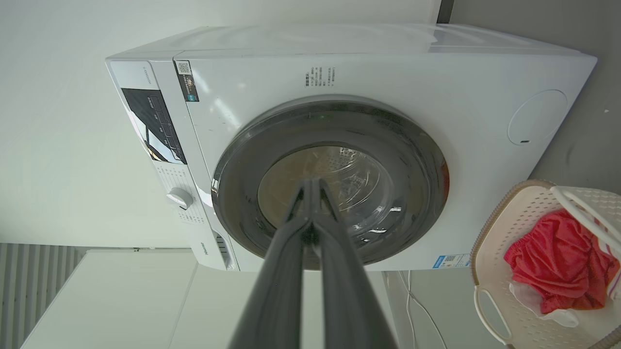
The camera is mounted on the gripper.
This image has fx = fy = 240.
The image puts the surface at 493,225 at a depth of 48.9 cm.
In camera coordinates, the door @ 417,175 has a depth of 46.1 cm.
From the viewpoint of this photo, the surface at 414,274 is 120.8 cm away.
